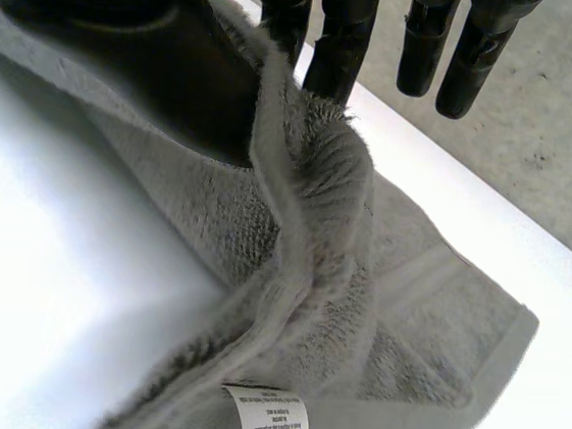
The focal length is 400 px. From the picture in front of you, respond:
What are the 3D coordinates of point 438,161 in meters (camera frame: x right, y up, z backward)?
(0.233, 0.081, -0.602)

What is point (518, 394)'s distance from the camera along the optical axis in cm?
32.1

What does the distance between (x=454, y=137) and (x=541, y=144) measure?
126mm

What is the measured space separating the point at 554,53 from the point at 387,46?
10.06 inches

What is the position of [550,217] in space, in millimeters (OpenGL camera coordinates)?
(388, -5, -578)

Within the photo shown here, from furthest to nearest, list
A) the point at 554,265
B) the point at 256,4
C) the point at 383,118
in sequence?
the point at 256,4 > the point at 383,118 > the point at 554,265

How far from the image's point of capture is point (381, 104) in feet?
2.27

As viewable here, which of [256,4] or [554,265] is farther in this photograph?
[256,4]

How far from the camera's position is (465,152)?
63.8cm

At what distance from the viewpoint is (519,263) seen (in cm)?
46.9

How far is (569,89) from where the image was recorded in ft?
1.75

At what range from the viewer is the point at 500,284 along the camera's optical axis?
41.6cm

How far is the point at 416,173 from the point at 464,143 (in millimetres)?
169

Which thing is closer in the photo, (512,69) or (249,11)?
(512,69)

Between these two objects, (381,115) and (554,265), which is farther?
(381,115)

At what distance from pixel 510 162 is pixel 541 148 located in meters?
0.05

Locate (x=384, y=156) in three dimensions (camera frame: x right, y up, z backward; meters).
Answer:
(0.129, 0.076, -0.520)

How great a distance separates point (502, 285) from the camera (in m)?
0.42

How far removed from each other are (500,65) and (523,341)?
415 mm

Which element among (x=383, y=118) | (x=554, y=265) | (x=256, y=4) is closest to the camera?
(x=554, y=265)

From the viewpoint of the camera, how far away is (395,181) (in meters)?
0.48

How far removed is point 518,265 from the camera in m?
0.46

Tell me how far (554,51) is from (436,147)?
20.4 cm
